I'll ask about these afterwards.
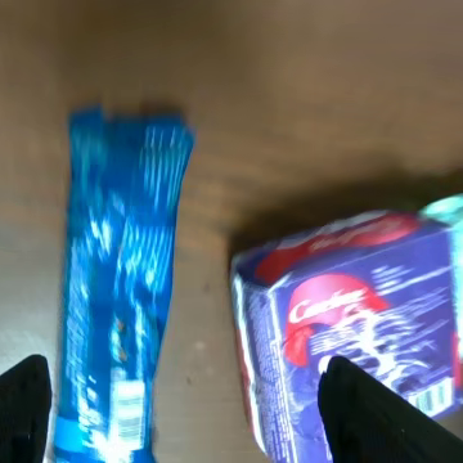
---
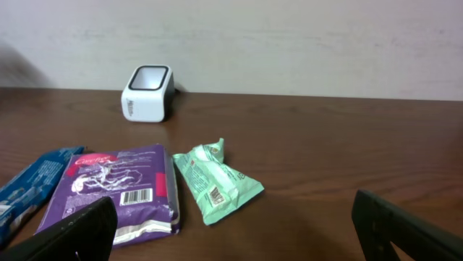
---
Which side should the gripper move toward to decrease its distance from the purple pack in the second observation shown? left
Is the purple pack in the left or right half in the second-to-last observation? right
